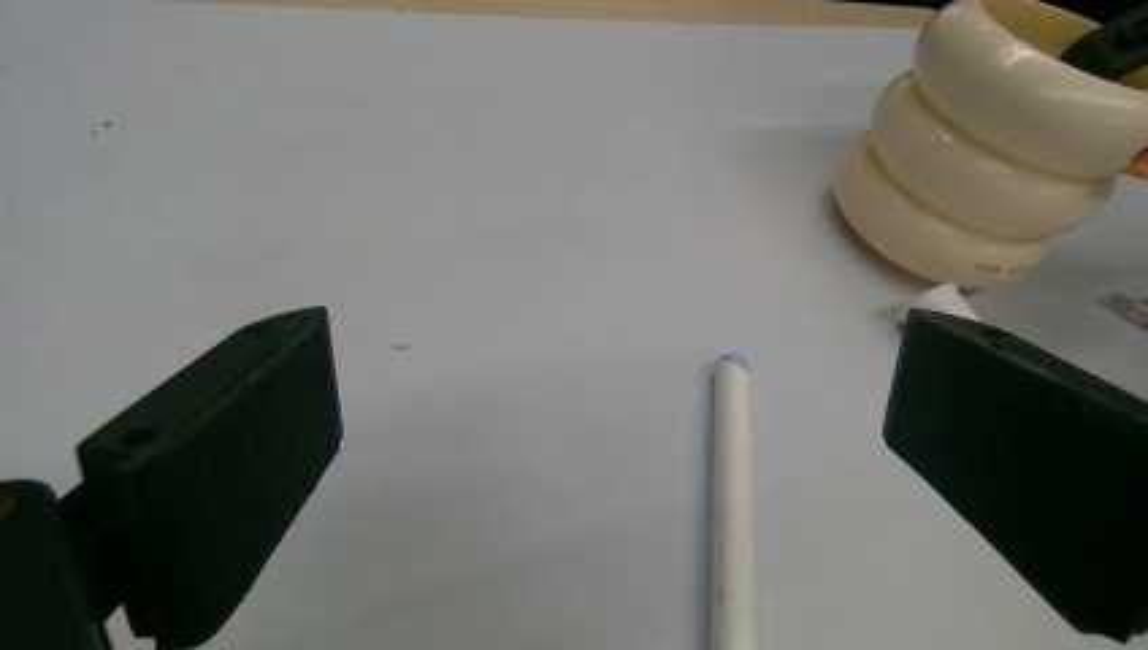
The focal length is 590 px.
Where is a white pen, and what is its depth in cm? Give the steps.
Position in the image: (732, 499)
Opposite edges: (710, 501), (754, 501)
Size in pixels = 754 - 710 = 44 px
Physical size ≈ 1.4 cm
Depth = focal length * physical size / size in pixels = 590 * 1.4 / 44 = 18.8 cm
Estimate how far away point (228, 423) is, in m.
0.064
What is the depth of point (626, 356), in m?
0.215
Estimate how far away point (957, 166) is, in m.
0.246
